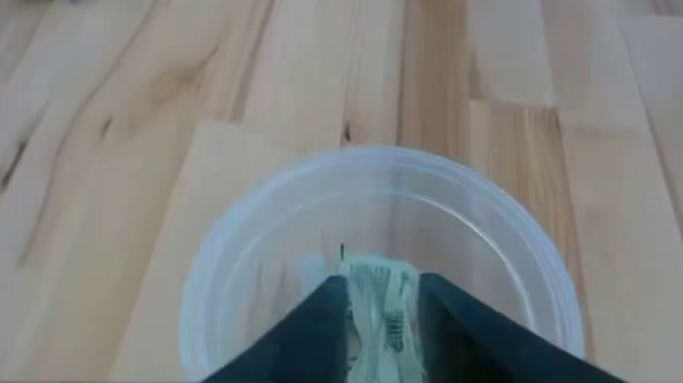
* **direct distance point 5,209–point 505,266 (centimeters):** 20.8
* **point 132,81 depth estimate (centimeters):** 25.0
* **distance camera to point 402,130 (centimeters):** 22.9
